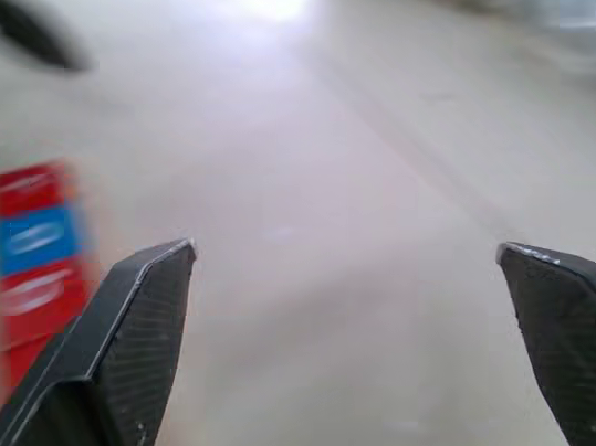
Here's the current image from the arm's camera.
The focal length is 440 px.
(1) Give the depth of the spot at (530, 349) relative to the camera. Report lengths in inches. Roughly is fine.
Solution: approximately 4 inches
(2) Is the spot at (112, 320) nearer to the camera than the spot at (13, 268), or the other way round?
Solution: the spot at (112, 320)
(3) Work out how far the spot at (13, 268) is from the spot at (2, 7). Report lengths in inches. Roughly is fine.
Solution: approximately 5 inches
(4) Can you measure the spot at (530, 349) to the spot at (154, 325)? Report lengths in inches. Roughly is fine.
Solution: approximately 3 inches
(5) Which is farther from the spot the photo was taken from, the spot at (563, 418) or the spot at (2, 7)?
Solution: the spot at (2, 7)
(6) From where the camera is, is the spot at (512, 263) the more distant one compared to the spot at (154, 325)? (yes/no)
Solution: yes
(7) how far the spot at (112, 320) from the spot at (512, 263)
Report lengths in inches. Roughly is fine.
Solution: approximately 3 inches
